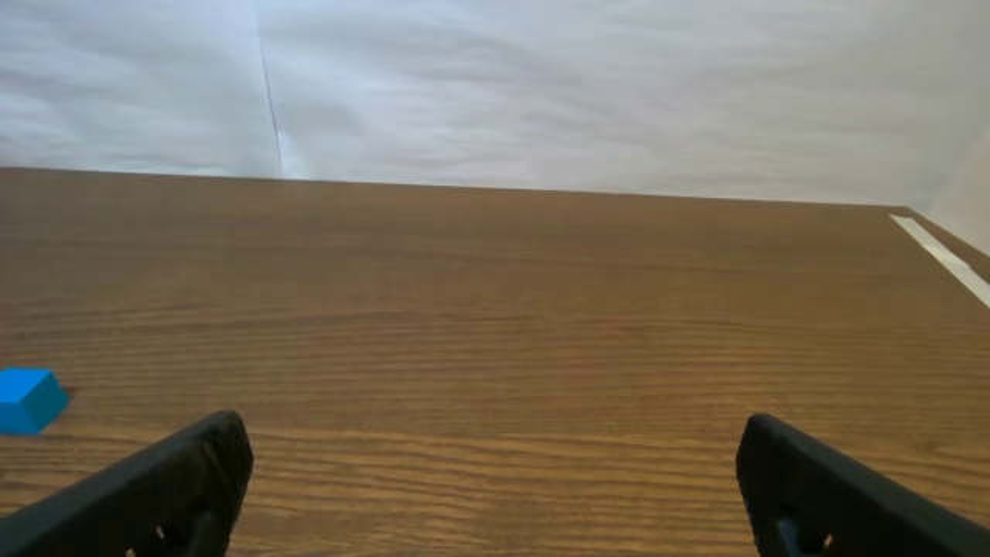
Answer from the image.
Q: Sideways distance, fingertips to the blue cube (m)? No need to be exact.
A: Taken left-right from the claw, the blue cube is located 0.27 metres left.
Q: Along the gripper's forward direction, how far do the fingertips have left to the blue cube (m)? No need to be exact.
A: Ignoring sideways offset, the blue cube is ahead of the fingertips along the gripper's axis by 0.15 metres.
